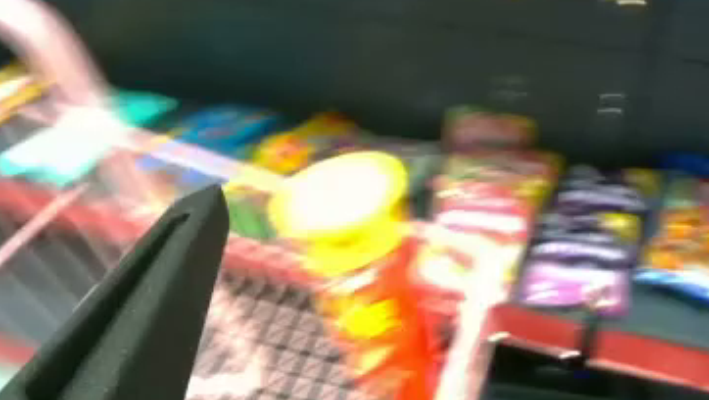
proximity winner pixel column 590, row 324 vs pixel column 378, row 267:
Pixel column 378, row 267
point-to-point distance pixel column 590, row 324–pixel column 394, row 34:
0.456 m
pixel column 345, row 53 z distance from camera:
0.912 m
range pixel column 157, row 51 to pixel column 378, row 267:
0.782 m
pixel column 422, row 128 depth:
0.938 m
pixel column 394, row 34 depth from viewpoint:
0.861 m
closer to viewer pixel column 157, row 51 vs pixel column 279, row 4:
Pixel column 279, row 4
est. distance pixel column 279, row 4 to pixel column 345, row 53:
0.110 m
